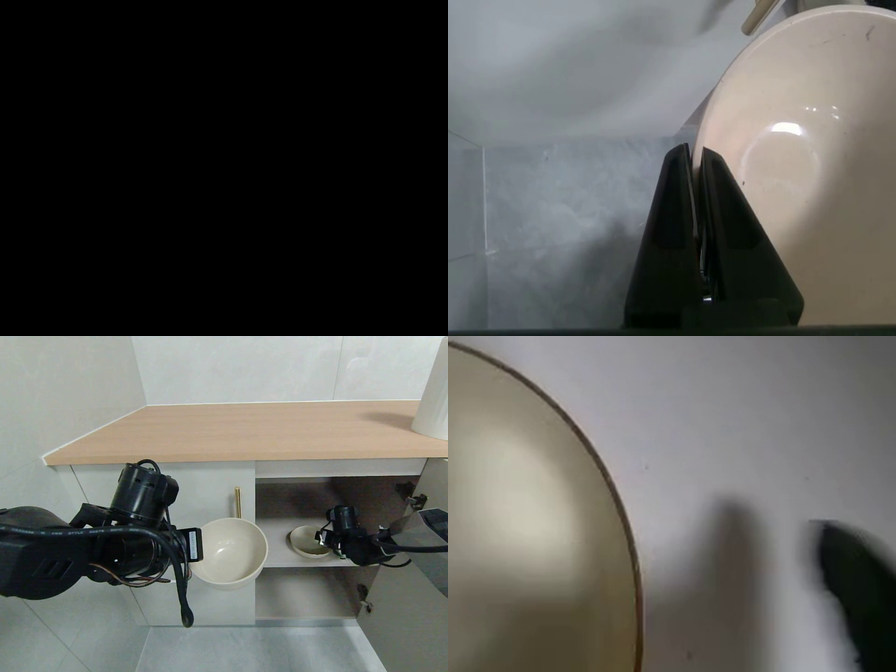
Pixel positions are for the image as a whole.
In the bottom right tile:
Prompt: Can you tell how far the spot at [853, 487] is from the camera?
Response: 17 centimetres

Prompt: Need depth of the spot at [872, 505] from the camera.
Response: 17 centimetres

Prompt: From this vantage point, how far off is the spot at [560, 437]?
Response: 15 centimetres

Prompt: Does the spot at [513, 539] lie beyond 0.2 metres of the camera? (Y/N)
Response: N

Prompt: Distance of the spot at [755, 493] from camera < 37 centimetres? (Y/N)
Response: Y

